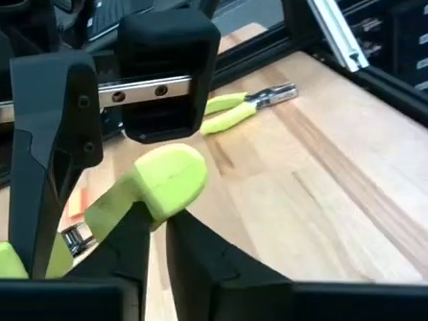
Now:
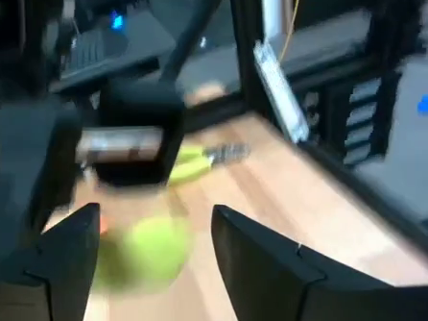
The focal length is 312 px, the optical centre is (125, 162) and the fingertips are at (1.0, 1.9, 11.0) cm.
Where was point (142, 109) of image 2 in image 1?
[163, 41]
